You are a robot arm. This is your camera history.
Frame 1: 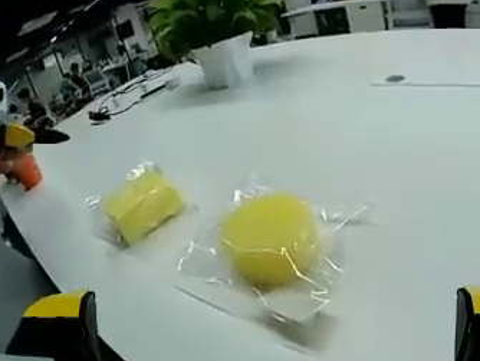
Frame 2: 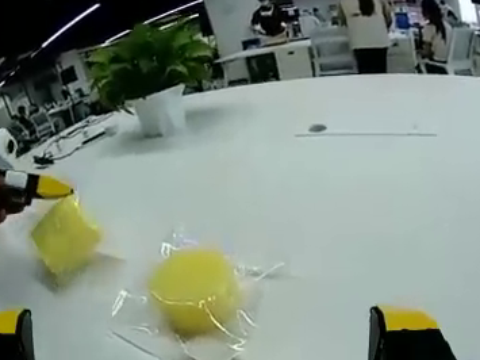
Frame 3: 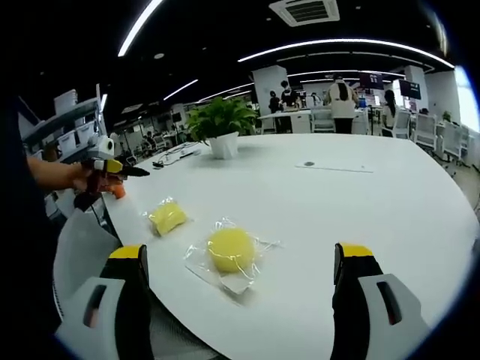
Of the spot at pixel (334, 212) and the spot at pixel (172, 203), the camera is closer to the spot at pixel (334, 212).
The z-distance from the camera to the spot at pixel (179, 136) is 522 cm.
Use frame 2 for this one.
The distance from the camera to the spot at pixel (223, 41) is 509 cm.
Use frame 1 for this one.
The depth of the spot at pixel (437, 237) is 21 cm.
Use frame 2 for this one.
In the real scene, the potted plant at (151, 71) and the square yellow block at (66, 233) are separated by 51 cm, point to point.
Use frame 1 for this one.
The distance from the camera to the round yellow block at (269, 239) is 23 cm.
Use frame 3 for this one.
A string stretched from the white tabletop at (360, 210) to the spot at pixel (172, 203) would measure 48 cm.
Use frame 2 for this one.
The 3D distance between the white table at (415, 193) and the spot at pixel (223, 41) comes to 551 cm.
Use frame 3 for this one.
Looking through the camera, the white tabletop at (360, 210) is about 28 cm away.
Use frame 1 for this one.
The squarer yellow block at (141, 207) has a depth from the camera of 35 cm.
